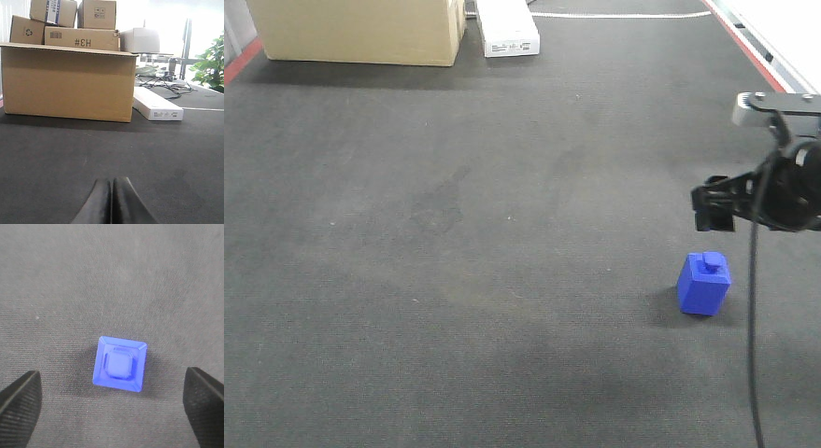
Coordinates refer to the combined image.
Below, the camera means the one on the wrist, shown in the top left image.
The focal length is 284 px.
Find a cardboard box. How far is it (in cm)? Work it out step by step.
Pixel: (66, 84)
Opposite edges: (1, 77), (133, 87)
Size in the image = √((133 − 1)² + (87 − 77)²) = 132 px
True size ≈ 43.7 cm
Depth = focal length × true size / size in the image = 284 × 43.7 / 132 = 94.0 cm
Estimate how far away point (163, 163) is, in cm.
67.1
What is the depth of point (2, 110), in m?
1.043
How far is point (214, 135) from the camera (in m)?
0.938
